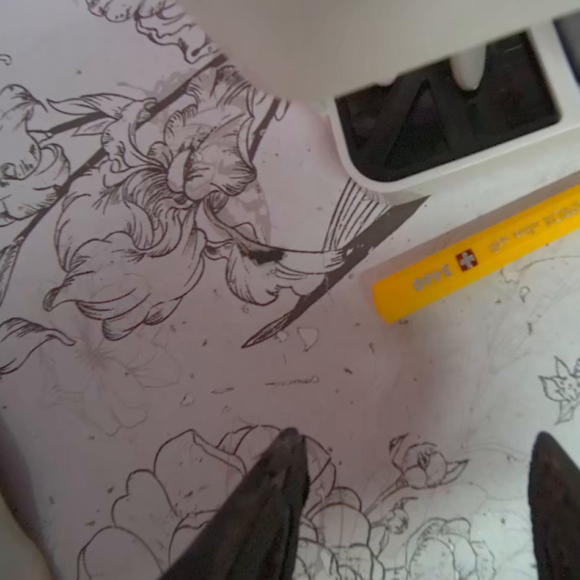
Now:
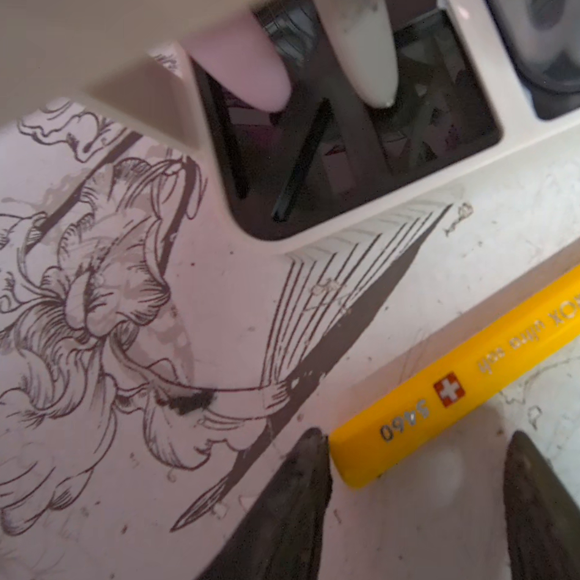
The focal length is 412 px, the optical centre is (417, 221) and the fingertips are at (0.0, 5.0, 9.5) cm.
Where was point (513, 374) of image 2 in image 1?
[513, 257]
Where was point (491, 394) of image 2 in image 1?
[495, 269]
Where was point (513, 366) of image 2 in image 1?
[513, 250]
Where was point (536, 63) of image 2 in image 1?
out of view
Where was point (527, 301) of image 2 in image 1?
[529, 208]
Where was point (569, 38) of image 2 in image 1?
out of view
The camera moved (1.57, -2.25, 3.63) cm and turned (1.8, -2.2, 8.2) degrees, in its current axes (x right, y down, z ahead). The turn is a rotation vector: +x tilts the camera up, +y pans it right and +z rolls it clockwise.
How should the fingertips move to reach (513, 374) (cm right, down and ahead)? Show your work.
In image 1: (513, 257)
Lens distortion: small
With the camera's turn undone = (513, 257) rotated by (-1.8, 2.2, -8.2) degrees = (535, 255)
Parallax in y = 255 - 374 = -119 px
Pixels from centre = 255 - 221 = 34 px
Depth = (focal length * move down - pixels from centre * move ahead) / parallax = (412 * (-2.25) - 34 * 3.63) / (-119) = (-927 - 123.42) / (-119) = -1050.42 / (-119) = 8.8 cm
Right of the camera ≈ 2.1 cm
Down from the camera ≈ 3.1 cm
Offset = (right, down, depth) - fingertips = (2.1, 3.1, 8.8) - (0.0, 5.0, 9.5) = (2.1, -1.9, -0.7) cm
Between the fingers? no
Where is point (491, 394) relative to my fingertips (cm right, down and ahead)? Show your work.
In image 1: (495, 269)
Lens distortion: small
With the camera's turn undone = (495, 269) rotated by (-1.8, 2.2, -8.2) degrees = (519, 270)
Parallax in y = 270 - 394 = -124 px
Pixels from centre = 270 - 221 = 49 px
Depth = (focal length * move down - pixels from centre * move ahead) / parallax = (412 * (-2.25) - 49 * 3.63) / (-124) = (-927 - 177.87) / (-124) = -1104.87 / (-124) = 8.9 cm
Right of the camera ≈ 1.6 cm
Down from the camera ≈ 3.5 cm
Offset = (right, down, depth) - fingertips = (1.6, 3.5, 8.9) - (0.0, 5.0, 9.5) = (1.6, -1.5, -0.6) cm
Between the fingers? maybe
